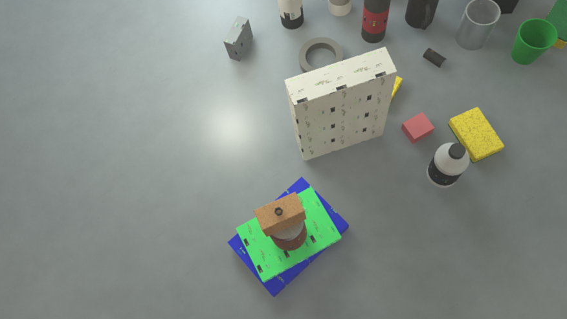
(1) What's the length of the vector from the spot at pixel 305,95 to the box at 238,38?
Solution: about 389mm
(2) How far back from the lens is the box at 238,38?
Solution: about 1101mm
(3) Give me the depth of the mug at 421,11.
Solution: about 1078mm
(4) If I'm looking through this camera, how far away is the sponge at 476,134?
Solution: about 990mm
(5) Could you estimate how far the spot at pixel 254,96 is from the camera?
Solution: about 1119mm
